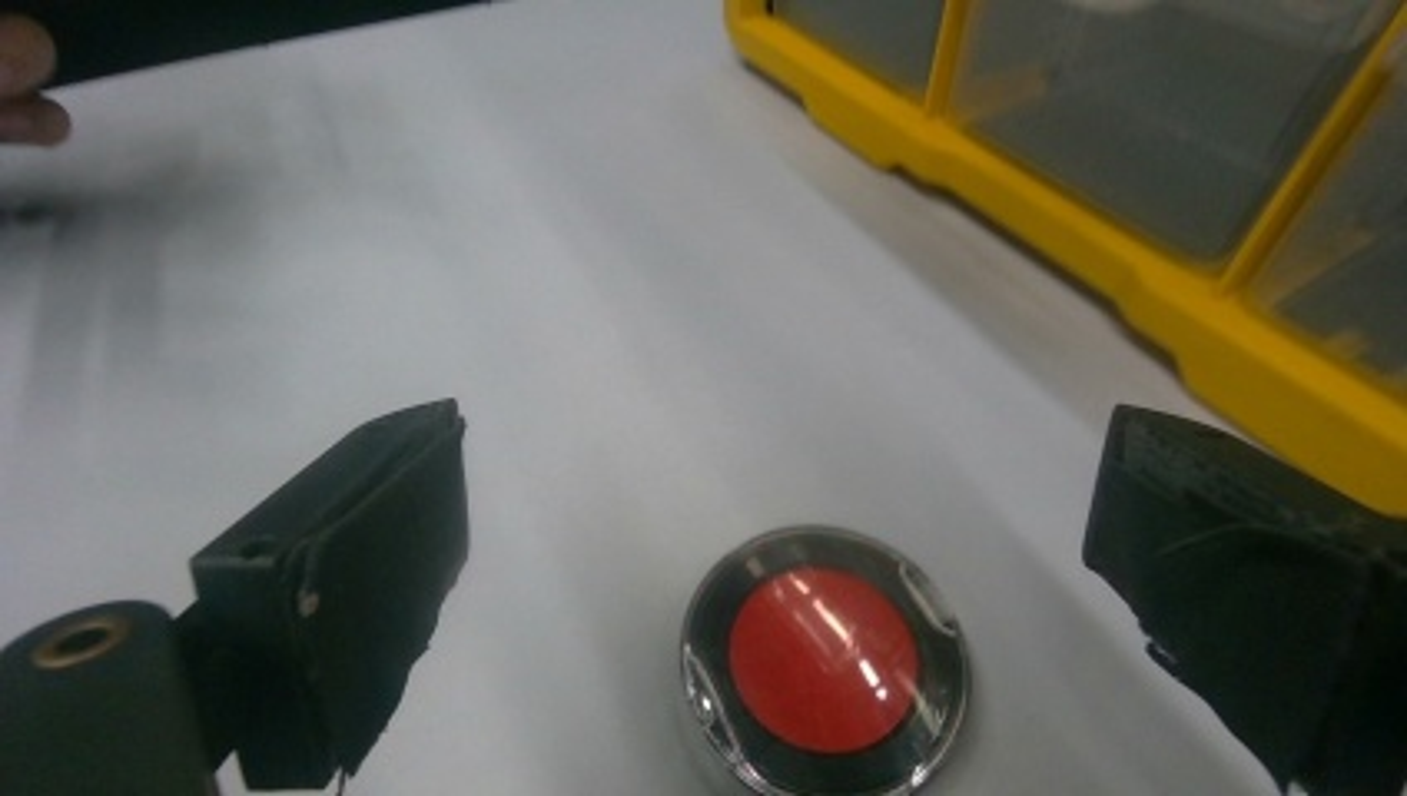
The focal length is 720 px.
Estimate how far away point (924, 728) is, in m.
0.144
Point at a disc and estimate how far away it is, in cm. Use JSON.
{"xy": [824, 658], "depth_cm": 15.3}
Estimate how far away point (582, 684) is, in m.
0.160
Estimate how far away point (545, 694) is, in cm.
15.8
